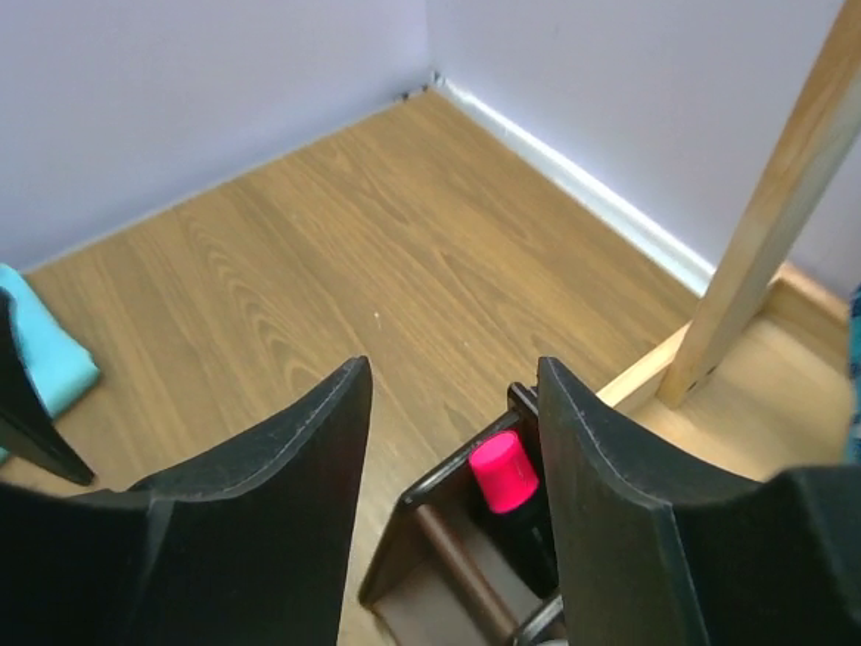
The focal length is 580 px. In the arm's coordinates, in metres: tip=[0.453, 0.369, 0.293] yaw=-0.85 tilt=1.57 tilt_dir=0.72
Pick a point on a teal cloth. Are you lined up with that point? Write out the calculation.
Teal cloth: at (61, 366)
Going straight down, the gripper lands at: (467, 545)
Error right in the picture ≈ -0.322 m
Error up in the picture ≈ 0.168 m
Picture right, in the arm's axes = (cos(yaw), sin(yaw)) = (cos(-0.85), sin(-0.85)) = (0.660, -0.751)
Picture up, in the arm's axes = (-sin(yaw), cos(yaw)) = (0.751, 0.660)
Move = error right × picture right + error up × picture up = -0.322 × (0.660, -0.751) + 0.168 × (0.751, 0.660) = (-0.086, 0.353) m
Target = tip + move = (0.453, 0.369) + (-0.086, 0.353) = (0.367, 0.722) m
Distance to move = √((-0.086)² + 0.353²) = 0.363 m
Lined up (within 0.02 m)? 0.363 ≥ 0.02, so no
